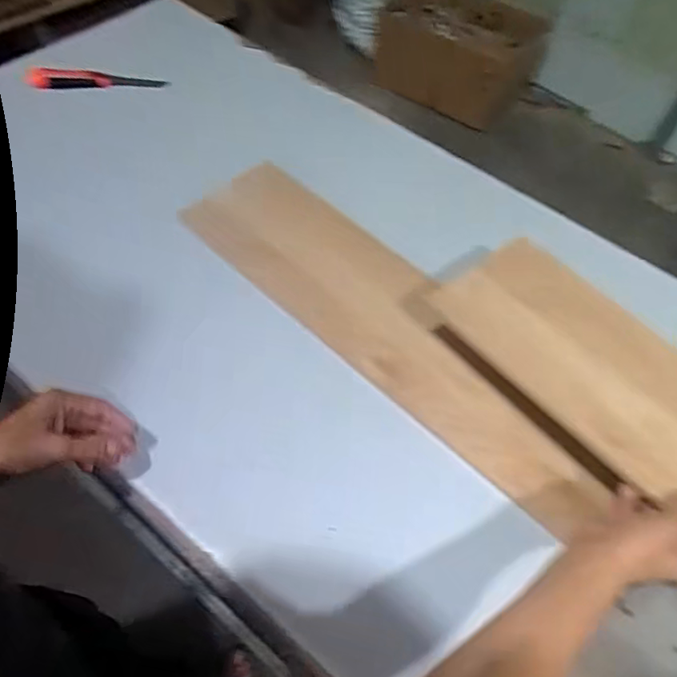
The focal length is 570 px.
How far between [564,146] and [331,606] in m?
2.328

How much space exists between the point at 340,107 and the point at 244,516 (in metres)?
0.717

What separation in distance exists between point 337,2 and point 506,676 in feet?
8.597

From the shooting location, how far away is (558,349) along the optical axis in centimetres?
63.0

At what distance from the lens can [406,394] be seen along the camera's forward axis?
68.9 centimetres

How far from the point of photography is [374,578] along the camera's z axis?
22.14 inches

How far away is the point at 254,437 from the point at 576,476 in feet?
1.191

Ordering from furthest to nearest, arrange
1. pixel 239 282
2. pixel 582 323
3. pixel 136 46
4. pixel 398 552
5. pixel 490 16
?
1. pixel 490 16
2. pixel 136 46
3. pixel 239 282
4. pixel 582 323
5. pixel 398 552

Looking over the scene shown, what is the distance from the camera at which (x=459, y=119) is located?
2543mm

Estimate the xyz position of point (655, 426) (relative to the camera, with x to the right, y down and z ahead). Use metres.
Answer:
(0.323, 0.089, 0.583)

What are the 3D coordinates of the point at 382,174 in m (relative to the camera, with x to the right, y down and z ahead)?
(0.075, -0.283, 0.990)

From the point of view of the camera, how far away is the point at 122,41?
36.49 inches

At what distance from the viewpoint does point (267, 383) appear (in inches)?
27.89

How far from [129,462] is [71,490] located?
2.729ft

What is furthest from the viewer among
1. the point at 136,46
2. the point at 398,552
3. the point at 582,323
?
the point at 136,46

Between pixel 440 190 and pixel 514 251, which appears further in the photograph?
pixel 440 190

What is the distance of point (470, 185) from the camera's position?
951 millimetres

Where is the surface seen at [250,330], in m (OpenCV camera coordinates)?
(-0.115, -0.010, 0.749)

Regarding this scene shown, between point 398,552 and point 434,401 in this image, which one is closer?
point 398,552

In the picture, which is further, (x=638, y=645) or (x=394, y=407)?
(x=638, y=645)

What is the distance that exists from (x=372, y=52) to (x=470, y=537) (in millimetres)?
2404

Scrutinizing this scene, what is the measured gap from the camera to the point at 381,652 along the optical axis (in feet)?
1.727

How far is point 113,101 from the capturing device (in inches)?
36.83
